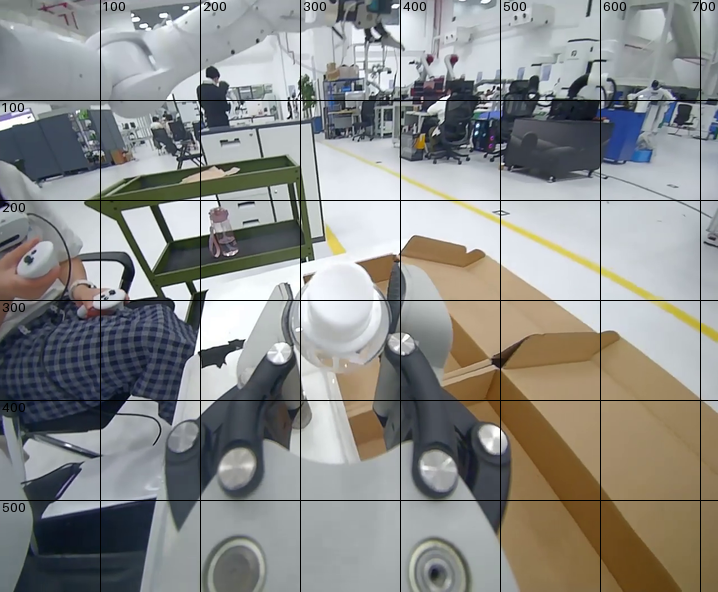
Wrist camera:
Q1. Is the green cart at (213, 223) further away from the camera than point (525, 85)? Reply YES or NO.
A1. NO

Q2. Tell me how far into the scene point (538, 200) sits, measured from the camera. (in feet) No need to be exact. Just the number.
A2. 9

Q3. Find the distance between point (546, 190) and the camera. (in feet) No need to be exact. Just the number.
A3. 10

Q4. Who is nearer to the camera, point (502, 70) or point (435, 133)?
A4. point (435, 133)

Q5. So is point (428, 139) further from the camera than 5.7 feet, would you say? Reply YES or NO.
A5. YES

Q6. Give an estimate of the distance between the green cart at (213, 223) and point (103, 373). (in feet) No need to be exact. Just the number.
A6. 3

